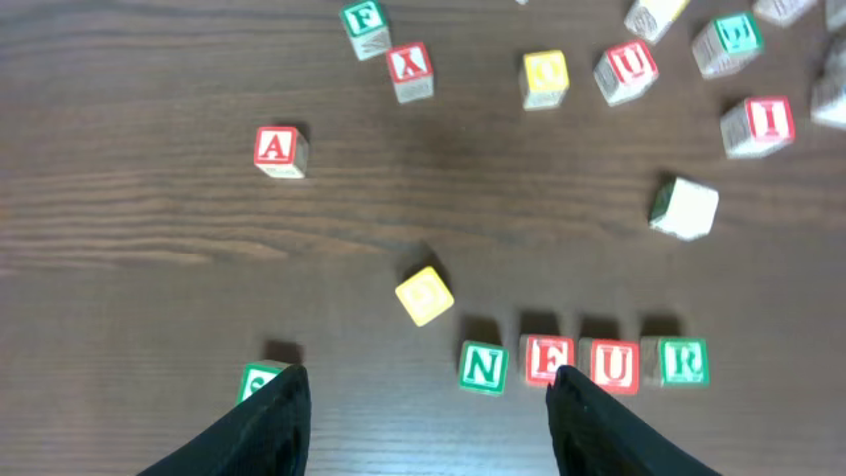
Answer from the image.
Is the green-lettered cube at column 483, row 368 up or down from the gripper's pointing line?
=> down
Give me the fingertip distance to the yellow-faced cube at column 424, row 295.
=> around 19.7 cm
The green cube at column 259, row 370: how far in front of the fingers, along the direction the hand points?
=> around 14.7 cm
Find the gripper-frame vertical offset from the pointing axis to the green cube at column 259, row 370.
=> down by 13.3 cm
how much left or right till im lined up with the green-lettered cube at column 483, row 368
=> right by 3.7 cm
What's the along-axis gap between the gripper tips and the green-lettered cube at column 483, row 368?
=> around 14.4 cm
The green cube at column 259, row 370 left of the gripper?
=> yes
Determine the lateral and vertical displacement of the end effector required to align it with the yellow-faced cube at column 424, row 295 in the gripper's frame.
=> left by 0.1 cm / down by 9.1 cm
